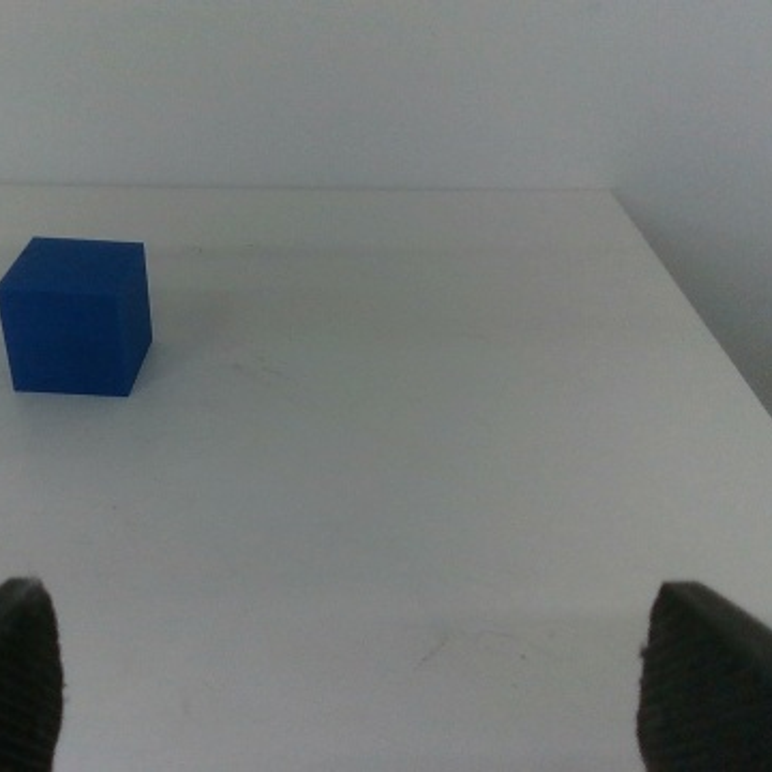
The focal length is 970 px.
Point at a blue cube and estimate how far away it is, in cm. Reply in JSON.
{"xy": [73, 286], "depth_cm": 40.4}
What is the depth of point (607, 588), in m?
0.34
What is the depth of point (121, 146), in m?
0.63
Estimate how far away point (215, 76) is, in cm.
60.5
